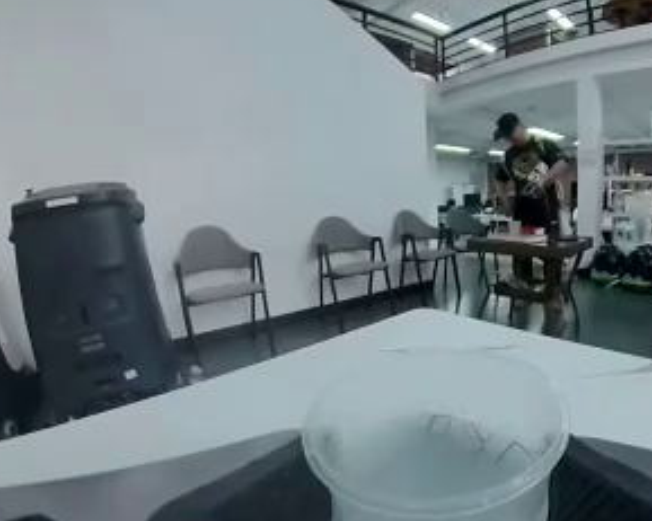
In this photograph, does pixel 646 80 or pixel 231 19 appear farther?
pixel 646 80

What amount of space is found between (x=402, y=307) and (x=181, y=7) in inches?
102.20

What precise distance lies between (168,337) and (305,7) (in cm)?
238.5

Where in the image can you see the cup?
(434,490)

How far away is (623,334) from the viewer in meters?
1.549

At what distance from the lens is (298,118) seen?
2427 mm

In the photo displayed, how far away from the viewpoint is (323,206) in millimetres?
2600

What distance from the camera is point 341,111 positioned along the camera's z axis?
2580mm

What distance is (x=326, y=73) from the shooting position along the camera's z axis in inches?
97.34

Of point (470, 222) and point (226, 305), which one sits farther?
point (470, 222)

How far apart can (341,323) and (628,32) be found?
385.9 centimetres

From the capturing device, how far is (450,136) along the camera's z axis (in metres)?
6.371

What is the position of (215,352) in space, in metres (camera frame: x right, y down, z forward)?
(-0.706, 0.566, 2.167)

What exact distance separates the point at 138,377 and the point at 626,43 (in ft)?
15.048

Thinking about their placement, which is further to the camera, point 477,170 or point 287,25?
point 477,170

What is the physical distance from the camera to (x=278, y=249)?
2.455 metres

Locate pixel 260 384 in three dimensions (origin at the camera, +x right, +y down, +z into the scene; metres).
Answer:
(-0.062, 0.111, 0.309)

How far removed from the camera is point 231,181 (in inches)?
88.89
